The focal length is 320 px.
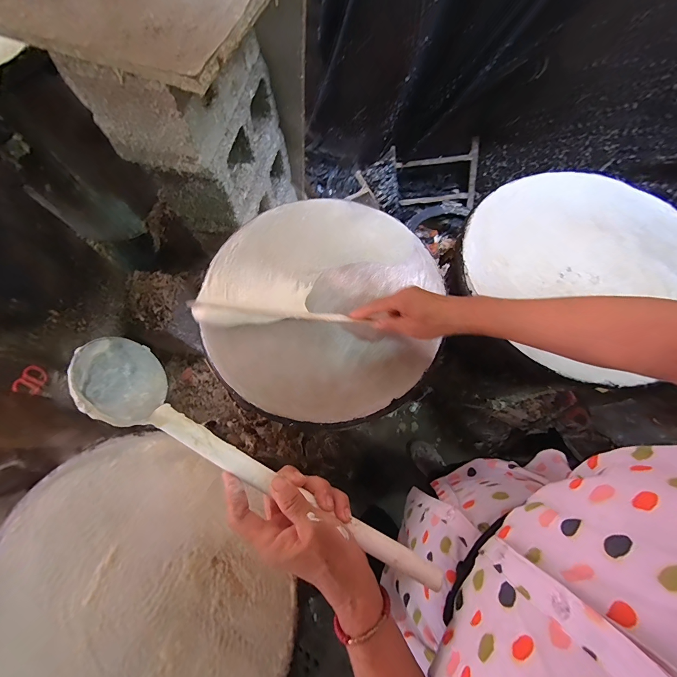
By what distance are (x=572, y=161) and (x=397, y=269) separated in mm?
1278

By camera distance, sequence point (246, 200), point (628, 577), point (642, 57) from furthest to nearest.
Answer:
point (642, 57), point (246, 200), point (628, 577)

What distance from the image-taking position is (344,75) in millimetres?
1284

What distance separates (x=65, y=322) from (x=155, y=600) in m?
0.702

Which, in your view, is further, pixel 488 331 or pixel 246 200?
pixel 246 200

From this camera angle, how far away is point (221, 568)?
37.3cm

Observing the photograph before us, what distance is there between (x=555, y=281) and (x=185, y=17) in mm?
702

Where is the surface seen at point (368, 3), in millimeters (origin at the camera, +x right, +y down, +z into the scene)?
(99, -1112, 1050)

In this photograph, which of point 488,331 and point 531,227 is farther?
point 531,227

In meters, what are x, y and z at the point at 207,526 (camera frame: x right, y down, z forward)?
(-0.161, 0.231, 0.389)

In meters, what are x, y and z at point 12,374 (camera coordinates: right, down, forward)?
(-1.185, 0.133, 1.152)

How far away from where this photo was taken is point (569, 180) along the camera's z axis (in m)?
0.563

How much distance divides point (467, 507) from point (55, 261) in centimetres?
91.5

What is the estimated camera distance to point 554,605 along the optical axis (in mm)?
196

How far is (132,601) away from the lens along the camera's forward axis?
0.356m

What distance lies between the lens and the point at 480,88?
3.689 feet

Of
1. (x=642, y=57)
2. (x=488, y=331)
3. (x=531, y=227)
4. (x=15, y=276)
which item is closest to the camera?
(x=488, y=331)

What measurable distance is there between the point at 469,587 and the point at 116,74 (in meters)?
0.793

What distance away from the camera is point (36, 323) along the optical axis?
2.339 ft

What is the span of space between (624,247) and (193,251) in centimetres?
133.5

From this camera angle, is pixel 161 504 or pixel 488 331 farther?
pixel 161 504

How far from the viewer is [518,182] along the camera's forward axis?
56.9 centimetres

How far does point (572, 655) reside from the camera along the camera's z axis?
0.572 feet
